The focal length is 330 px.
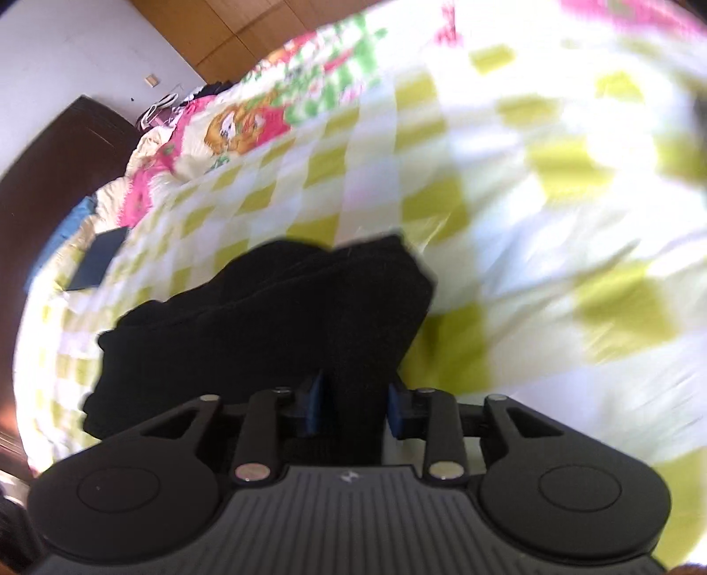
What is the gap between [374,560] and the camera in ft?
0.114

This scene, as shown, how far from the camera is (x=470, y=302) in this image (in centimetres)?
18.3

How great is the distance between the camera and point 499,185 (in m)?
0.201

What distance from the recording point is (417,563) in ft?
0.111

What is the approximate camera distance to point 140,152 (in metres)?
1.032

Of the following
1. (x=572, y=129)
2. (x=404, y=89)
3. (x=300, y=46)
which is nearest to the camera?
(x=572, y=129)

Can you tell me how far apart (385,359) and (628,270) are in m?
0.146

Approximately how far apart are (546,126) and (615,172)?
7.5cm

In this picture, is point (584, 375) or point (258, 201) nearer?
point (584, 375)

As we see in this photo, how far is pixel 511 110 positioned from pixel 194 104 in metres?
1.249

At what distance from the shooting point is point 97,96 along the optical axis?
1086mm

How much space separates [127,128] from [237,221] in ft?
4.515

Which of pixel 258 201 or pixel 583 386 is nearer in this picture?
pixel 583 386

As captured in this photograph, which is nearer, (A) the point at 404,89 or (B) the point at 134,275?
(A) the point at 404,89

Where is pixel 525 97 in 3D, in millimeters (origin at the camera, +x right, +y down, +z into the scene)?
(164, -182, 229)

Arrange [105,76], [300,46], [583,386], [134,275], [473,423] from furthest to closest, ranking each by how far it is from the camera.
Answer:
[105,76], [300,46], [134,275], [583,386], [473,423]

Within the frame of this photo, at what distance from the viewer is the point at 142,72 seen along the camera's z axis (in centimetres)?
135.4

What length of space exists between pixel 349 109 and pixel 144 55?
2031 millimetres

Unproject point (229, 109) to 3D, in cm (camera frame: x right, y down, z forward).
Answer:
(-28.9, -46.6, 68.9)

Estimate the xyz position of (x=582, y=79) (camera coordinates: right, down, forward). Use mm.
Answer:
(225, -206, 200)

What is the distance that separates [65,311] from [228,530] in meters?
0.892

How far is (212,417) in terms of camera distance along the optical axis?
0.076m

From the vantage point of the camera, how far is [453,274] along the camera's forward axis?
0.648 ft
